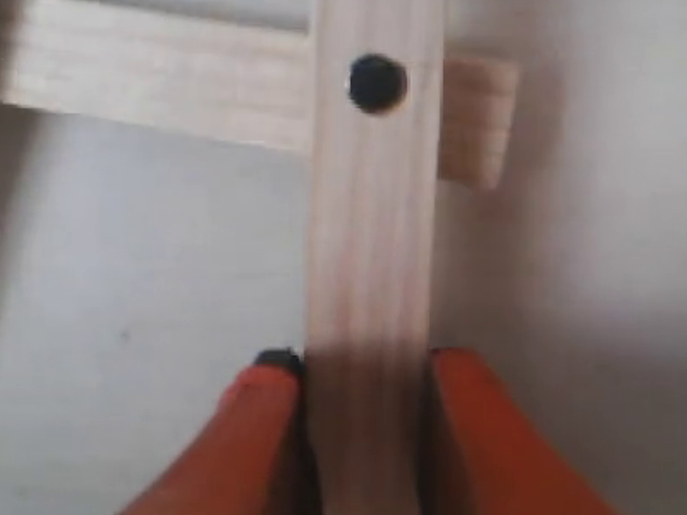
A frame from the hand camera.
Question: Give me the depth of the surface at 648,141. In inches, please. Roughly is fine. Just the number.
Answer: 5

Question: The surface at 139,357 further away than the surface at 413,148? Reply YES or NO.
Answer: YES

Question: How far from the camera would you say the surface at 127,143 is? In inches, please. Roughly is fine. Just the number.
Answer: 6

